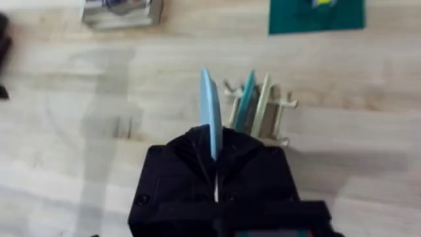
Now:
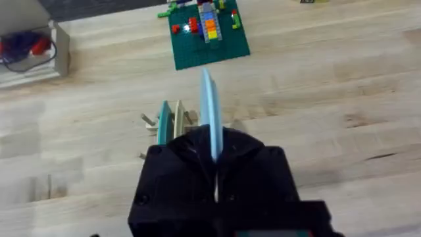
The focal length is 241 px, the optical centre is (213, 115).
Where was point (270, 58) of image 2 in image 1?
[391, 38]
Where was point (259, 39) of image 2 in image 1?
[380, 11]
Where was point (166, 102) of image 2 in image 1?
[253, 71]
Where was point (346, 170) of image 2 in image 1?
out of view
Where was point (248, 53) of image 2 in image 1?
[362, 26]
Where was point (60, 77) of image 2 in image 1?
[152, 24]
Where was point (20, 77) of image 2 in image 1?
[117, 19]
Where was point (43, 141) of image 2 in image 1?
[130, 85]
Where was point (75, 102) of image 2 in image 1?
[162, 52]
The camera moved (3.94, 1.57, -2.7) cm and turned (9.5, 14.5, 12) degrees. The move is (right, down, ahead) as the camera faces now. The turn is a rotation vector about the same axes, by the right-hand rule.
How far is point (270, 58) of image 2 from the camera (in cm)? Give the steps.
Same point in image 1: (391, 38)
Lens distortion: small
Corrected for the turn = (391, 38) rotated by (-9.5, -14.5, -12) degrees = (293, 63)
Parallax in x = 293 − 270 = 23 px
Pixels from centre = 293 − 213 = 80 px
Depth = (focal length × move right − pixels from centre × move ahead) / parallax = (241 × 3.94 − 80 × (-2.7)) / 23 = (949.54 − (-216)) / 23 = 1165.54 / 23 = 50.7 cm
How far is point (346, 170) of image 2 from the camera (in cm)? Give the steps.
Same point in image 1: out of view, so can't triangulate
Depth by eye ≈ 41.8 cm
